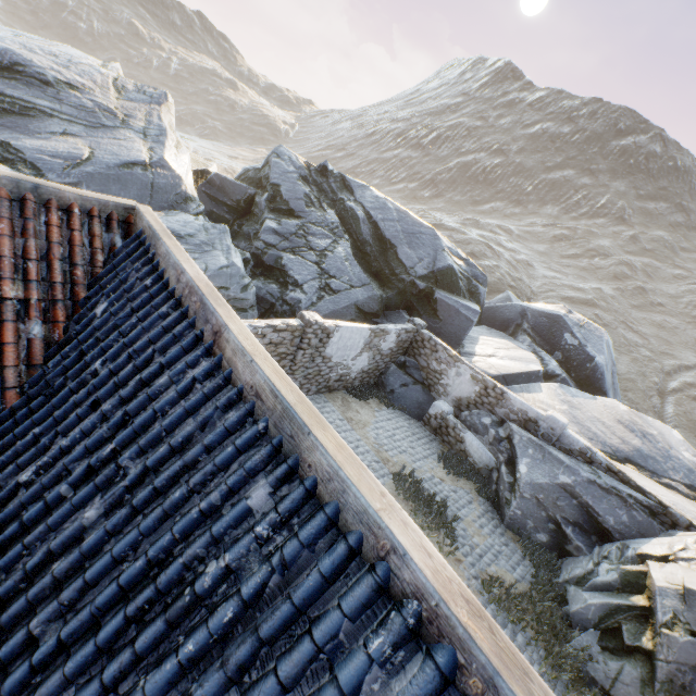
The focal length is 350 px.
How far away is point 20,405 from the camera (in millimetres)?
3203

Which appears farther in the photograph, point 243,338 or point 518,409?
point 518,409

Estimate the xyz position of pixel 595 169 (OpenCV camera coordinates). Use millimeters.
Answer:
(51365, -37141, 72250)

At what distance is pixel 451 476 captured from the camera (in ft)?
40.1

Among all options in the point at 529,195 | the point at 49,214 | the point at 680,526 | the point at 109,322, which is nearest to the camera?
the point at 109,322

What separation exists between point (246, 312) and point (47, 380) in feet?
35.6

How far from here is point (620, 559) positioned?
9398mm

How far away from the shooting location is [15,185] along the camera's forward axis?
139 inches

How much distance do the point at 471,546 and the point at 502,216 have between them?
233 ft

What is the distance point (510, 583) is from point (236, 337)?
10640 mm

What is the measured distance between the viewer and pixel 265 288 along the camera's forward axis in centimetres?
1480

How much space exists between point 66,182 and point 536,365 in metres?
20.5

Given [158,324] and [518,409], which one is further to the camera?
[518,409]

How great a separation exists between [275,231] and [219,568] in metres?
16.1

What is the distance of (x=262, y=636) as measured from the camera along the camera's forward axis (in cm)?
159

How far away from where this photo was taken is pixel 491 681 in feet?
4.14

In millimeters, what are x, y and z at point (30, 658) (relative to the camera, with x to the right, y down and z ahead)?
(-1753, 1717, 1925)

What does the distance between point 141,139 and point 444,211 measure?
208ft

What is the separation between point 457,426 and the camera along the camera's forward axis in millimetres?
13422

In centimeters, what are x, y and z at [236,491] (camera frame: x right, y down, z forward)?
(-66, 85, 207)

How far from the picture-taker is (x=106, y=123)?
48.6 feet

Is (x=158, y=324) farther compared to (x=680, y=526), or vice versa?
(x=680, y=526)

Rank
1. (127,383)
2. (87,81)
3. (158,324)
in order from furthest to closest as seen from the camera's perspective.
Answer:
(87,81) → (158,324) → (127,383)
